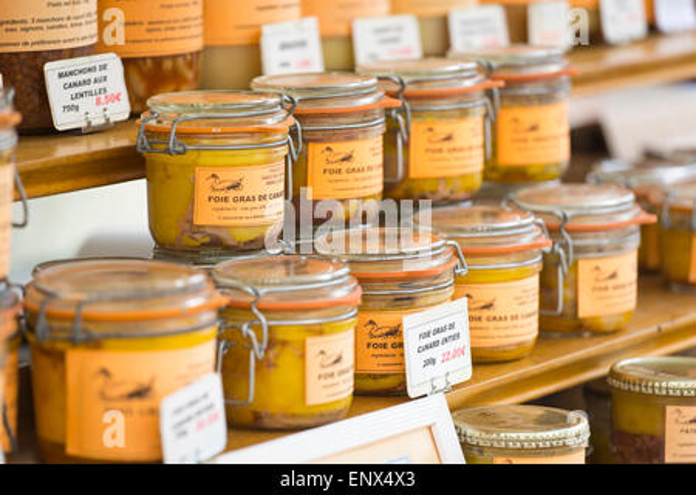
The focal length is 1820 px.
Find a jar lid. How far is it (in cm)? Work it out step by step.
Position in the image: (286, 282)
Edges: (214, 279), (358, 286)
Size in the image = √((358 - 214)² + (286 - 279)²) = 144 px
Real size ≈ 8.7 cm
Distance = focal length × real size / size in the image = 1820 × 8.7 / 144 = 110.0 cm
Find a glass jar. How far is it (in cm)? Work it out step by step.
Position in the image: (115, 353)
Edges: (56, 461), (163, 262)
Size in the image = √((163 - 56)² + (461 - 262)²) = 226 px
Real size ≈ 12.6 cm
Distance = focal length × real size / size in the image = 1820 × 12.6 / 226 = 101.5 cm
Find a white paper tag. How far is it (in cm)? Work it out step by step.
Position in the image: (436, 348)
Edges: (423, 395), (450, 302)
Size in the image = √((450 - 423)² + (395 - 302)²) = 97 px
Real size ≈ 6.3 cm
Distance = focal length × real size / size in the image = 1820 × 6.3 / 97 = 118.2 cm
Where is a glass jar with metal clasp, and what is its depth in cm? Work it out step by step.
Position in the image: (286, 341)
Edges: (286, 429), (288, 256)
Size in the image = √((288 - 286)² + (429 - 256)²) = 173 px
Real size ≈ 10.4 cm
Distance = focal length × real size / size in the image = 1820 × 10.4 / 173 = 109.4 cm
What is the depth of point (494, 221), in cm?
127.4
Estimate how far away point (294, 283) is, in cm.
109.4
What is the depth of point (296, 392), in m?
1.094
